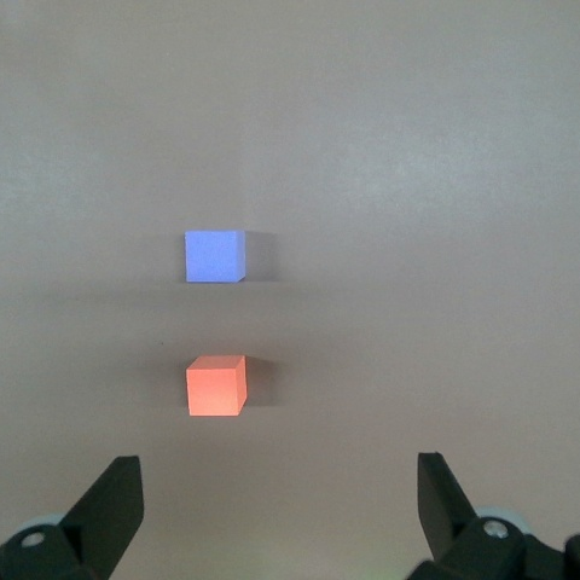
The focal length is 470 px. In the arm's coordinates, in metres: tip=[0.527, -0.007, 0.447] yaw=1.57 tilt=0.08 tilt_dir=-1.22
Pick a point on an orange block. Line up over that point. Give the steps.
Orange block: pixel (218, 387)
Where the gripper would land: (324, 288)
Error right in the image ≈ -0.130 m
Error up in the image ≈ -0.114 m
Image right, in the arm's axes = (cos(yaw), sin(yaw)) = (cos(1.57), sin(1.57)) = (0.001, 1.000)
Image up, in the arm's axes = (-sin(yaw), cos(yaw)) = (-1.000, 0.001)
Move = error right · image right + error up · image up = -0.130 · (0.001, 1.000) + (-0.114) · (-1.000, 0.001) = (0.114, -0.130) m
Target = tip + move = (0.527, -0.007) + (0.114, -0.130) = (0.641, -0.137) m
Length of the move = √(0.114² + (-0.130)²) = 0.173 m
Lined up before moving (within 0.02 m)? 0.173 ≥ 0.02, so no
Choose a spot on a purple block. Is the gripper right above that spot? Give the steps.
Purple block: pixel (214, 257)
Where the gripper would land: (324, 288)
Error right in the image ≈ -0.126 m
Error up in the image ≈ 0.045 m
Image right, in the arm's axes = (cos(yaw), sin(yaw)) = (cos(1.57), sin(1.57)) = (0.001, 1.000)
Image up, in the arm's axes = (-sin(yaw), cos(yaw)) = (-1.000, 0.001)
Move = error right · image right + error up · image up = -0.126 · (0.001, 1.000) + 0.045 · (-1.000, 0.001) = (-0.045, -0.126) m
Target = tip + move = (0.527, -0.007) + (-0.045, -0.126) = (0.482, -0.133) m
Length of the move = √((-0.045)² + (-0.126)²) = 0.134 m
Lined up (within 0.02 m)? 0.134 ≥ 0.02, so no
